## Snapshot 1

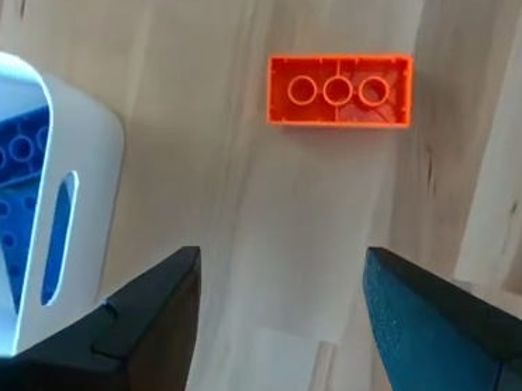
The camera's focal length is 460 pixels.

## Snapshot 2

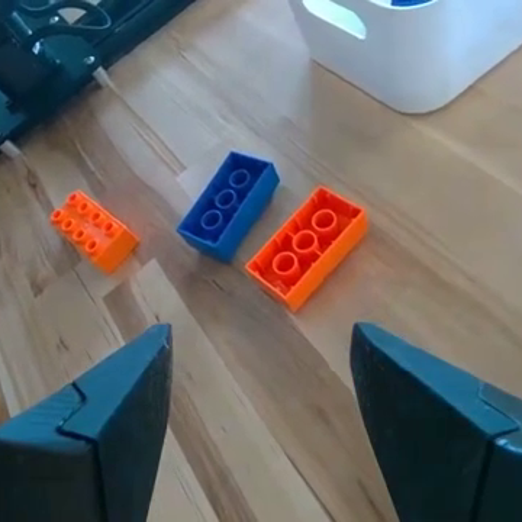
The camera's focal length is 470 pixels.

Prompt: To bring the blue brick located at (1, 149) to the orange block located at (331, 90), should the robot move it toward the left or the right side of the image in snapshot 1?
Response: right

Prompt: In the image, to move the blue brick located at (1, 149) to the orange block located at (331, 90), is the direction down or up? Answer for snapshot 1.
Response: up

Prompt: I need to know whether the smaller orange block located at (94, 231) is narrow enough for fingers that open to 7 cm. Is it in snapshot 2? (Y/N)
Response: Y

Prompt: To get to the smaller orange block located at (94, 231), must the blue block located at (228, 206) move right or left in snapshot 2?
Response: left

